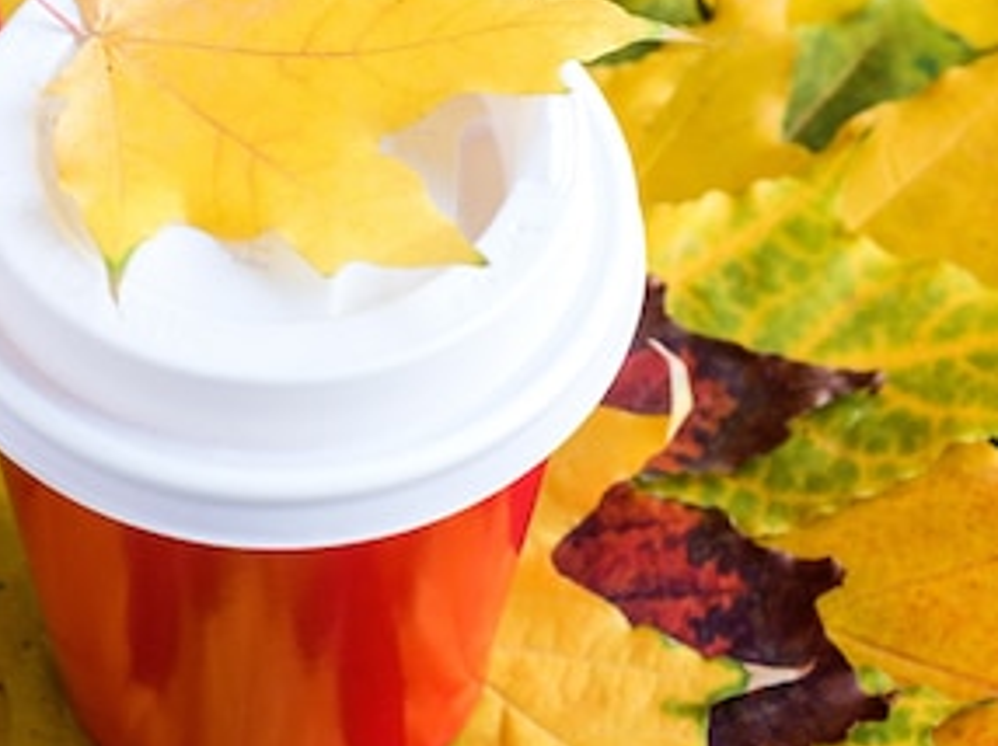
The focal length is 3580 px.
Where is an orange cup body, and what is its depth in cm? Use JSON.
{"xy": [270, 650], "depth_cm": 47.1}
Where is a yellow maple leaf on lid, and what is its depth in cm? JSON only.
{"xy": [280, 29], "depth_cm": 43.7}
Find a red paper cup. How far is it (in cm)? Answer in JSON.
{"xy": [270, 434], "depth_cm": 42.7}
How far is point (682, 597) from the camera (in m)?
0.514
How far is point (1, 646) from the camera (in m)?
0.523
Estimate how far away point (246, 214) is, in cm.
42.4
